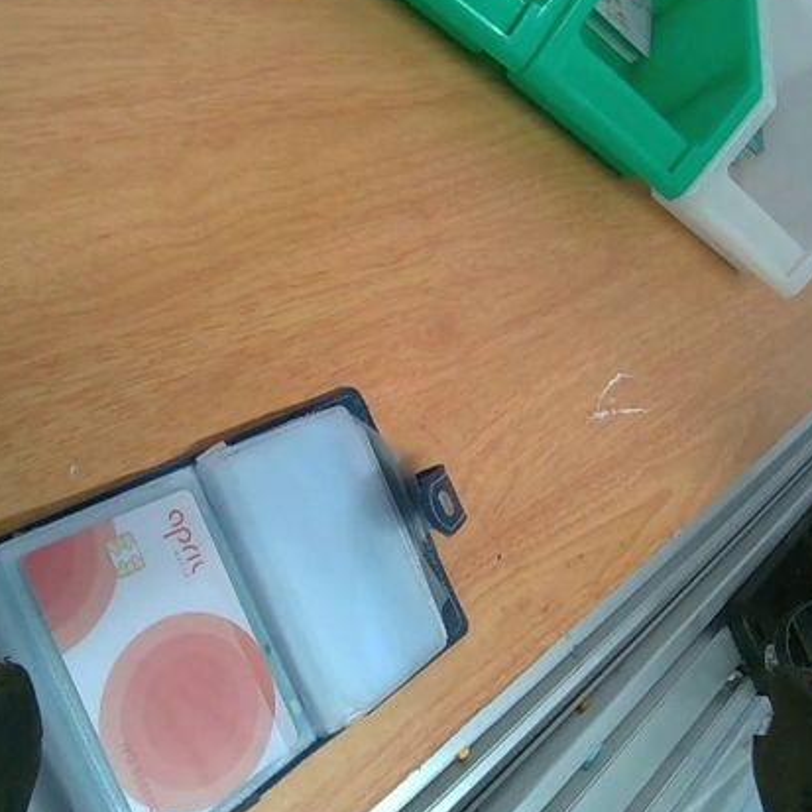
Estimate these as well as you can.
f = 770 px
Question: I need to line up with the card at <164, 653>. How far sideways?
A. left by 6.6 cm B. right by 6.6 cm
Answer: A.

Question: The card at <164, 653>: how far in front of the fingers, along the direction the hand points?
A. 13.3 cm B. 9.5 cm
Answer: B.

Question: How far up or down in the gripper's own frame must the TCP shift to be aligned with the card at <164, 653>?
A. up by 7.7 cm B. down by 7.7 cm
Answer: B.

